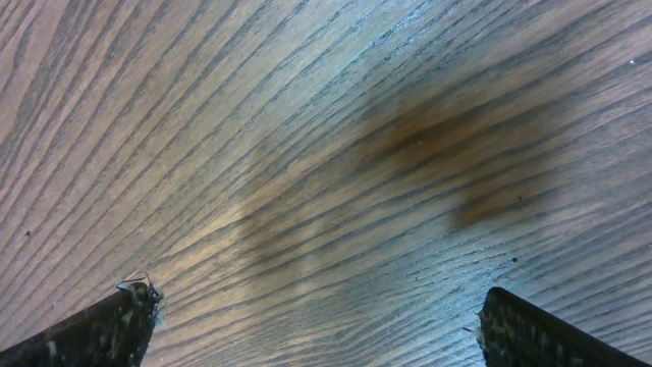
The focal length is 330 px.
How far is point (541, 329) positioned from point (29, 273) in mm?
260

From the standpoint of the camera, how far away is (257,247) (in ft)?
0.485

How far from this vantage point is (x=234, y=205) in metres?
0.145

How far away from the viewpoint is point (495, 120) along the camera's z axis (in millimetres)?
109

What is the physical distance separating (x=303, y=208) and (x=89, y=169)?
11.2cm

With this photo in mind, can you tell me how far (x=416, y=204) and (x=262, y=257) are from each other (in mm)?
72

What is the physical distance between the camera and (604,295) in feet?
0.374

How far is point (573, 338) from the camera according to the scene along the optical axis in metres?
0.064

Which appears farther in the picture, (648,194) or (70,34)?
(70,34)

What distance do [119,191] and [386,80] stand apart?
136 millimetres

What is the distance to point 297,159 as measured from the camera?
131 mm

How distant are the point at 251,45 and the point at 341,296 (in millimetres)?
108

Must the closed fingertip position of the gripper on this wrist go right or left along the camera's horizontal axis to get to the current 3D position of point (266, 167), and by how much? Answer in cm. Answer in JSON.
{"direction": "left", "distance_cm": 2.3}

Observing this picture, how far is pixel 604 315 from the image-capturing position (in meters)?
0.116

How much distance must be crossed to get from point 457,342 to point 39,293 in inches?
9.39

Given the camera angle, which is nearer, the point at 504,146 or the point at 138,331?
the point at 138,331

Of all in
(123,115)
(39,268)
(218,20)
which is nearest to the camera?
(218,20)

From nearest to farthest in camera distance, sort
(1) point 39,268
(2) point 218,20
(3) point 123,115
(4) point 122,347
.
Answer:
1. (4) point 122,347
2. (2) point 218,20
3. (3) point 123,115
4. (1) point 39,268

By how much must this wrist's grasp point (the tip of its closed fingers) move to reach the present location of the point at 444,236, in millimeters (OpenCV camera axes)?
(46, -15, 29)

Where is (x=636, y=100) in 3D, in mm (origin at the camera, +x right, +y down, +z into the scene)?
(93, -24, 97)

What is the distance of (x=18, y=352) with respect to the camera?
58mm

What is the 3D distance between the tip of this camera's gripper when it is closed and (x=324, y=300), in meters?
0.054

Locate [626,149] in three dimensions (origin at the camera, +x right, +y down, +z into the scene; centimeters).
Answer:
(9.3, -1.0, 10.1)

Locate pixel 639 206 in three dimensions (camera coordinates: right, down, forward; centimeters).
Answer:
(10.1, 0.8, 10.4)

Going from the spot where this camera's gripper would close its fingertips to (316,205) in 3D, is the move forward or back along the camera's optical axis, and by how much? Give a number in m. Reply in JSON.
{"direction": "forward", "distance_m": 0.040}

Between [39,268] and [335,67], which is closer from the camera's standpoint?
[335,67]

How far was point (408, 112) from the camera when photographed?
0.379ft
